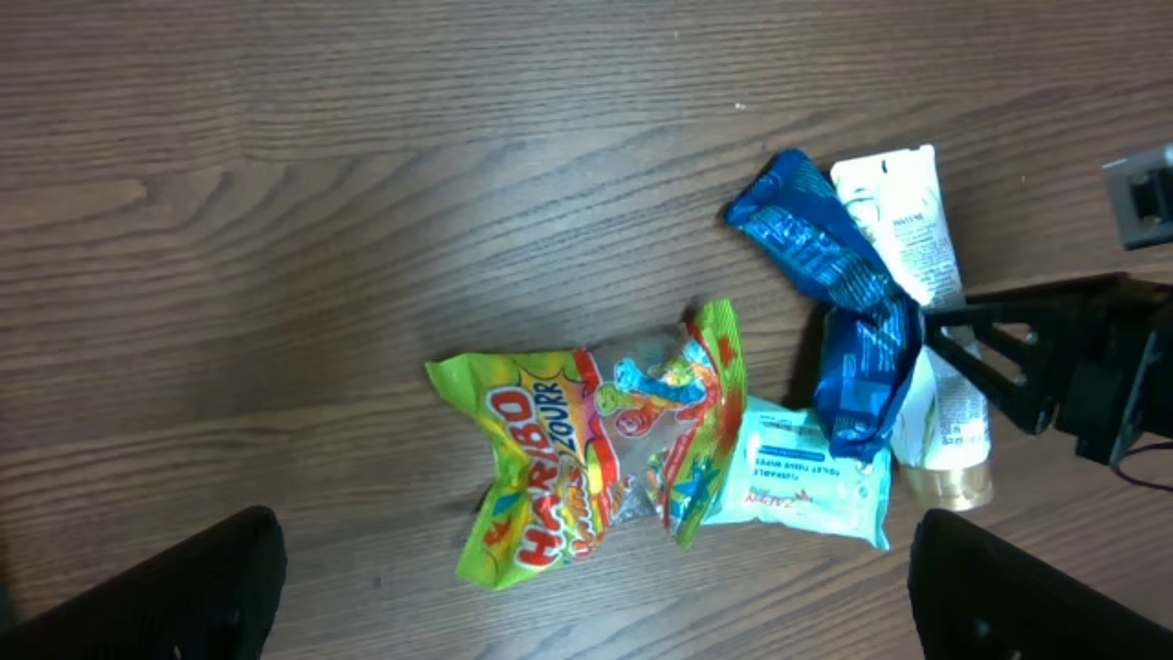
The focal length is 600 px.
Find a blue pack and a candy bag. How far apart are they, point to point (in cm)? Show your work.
Blue pack: pixel (789, 211), depth ≈ 32.1 cm
Candy bag: pixel (803, 488), depth ≈ 34.0 cm
Difference across the image ≈ 15.5 cm
Depth difference = 34.0 − 32.1 = 1.9 cm
Total distance = √(difference across the image² + depth difference²) = √(15.5² + 1.9²) = 15.6 cm
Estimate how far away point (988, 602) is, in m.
0.069
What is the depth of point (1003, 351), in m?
0.321
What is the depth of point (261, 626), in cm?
9.0
